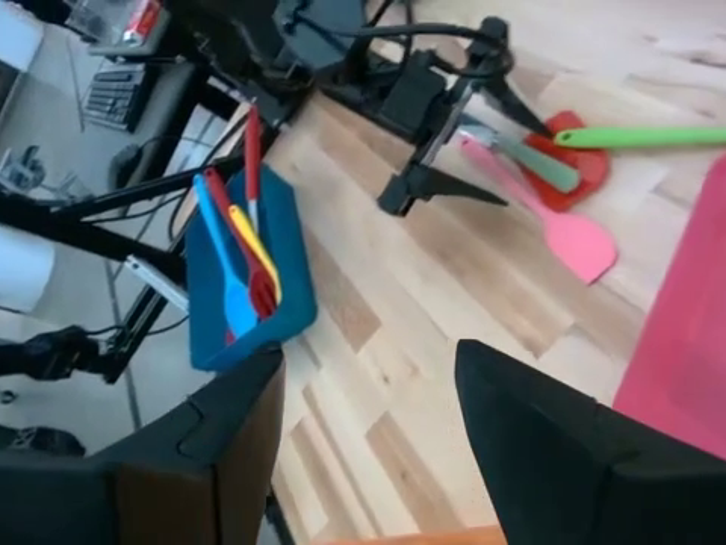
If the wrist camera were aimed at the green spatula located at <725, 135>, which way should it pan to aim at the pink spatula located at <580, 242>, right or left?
Left
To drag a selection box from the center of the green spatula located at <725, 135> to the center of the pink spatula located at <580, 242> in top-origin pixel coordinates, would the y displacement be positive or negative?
Positive
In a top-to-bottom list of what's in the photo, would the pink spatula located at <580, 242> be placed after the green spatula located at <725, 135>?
Yes
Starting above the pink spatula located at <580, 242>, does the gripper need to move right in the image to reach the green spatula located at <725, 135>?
Yes
